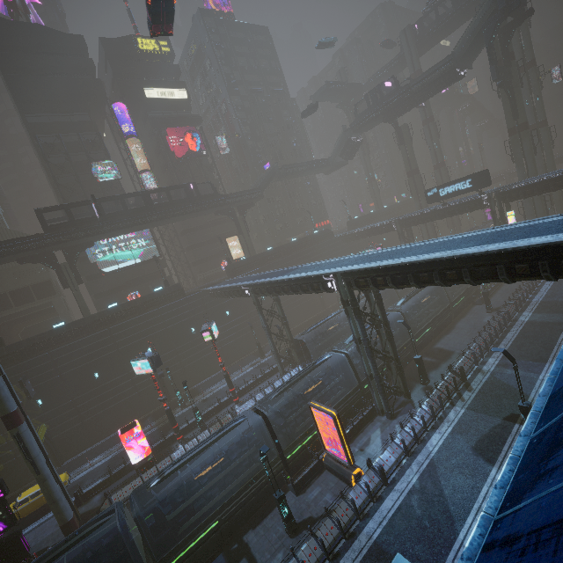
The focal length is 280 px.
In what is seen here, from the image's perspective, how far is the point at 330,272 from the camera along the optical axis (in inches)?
715

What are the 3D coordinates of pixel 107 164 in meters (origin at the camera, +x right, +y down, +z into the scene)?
(-26.73, -17.93, 43.31)

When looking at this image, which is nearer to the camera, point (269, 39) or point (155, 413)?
point (155, 413)

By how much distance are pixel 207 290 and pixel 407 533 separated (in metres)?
33.5

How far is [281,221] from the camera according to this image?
61.6 m

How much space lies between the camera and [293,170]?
5297 centimetres

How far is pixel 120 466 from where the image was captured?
87.5ft

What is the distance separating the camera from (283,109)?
64.2 metres

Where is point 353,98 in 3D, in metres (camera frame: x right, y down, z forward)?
(16.90, -43.04, 66.38)

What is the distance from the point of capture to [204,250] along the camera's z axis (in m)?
52.5

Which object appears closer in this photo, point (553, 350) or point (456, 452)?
point (456, 452)

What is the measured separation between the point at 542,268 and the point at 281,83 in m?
73.0

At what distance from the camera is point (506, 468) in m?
1.83

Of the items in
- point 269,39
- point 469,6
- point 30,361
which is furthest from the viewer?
point 269,39

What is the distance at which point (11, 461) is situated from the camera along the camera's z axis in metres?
28.8

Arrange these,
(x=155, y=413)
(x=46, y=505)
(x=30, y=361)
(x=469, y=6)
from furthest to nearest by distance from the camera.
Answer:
(x=469, y=6)
(x=155, y=413)
(x=30, y=361)
(x=46, y=505)

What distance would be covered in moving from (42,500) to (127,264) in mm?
30433

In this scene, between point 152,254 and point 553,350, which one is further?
point 152,254

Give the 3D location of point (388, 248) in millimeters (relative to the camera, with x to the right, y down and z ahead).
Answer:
(7463, -2303, 19656)

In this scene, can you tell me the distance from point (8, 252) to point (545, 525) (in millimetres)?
42559

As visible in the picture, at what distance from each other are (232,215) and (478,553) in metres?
49.6

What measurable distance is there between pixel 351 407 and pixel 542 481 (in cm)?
2306

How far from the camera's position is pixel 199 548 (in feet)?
49.7
